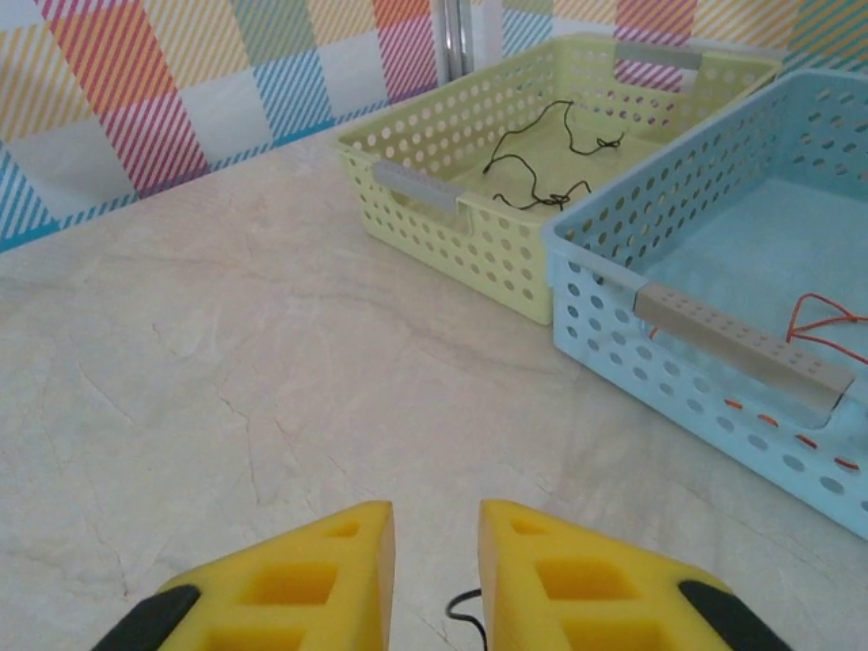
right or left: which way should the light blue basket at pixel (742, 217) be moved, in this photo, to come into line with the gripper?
Left

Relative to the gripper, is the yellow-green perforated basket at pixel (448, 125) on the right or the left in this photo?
Right

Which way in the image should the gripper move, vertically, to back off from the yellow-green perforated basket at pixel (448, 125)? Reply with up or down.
Down

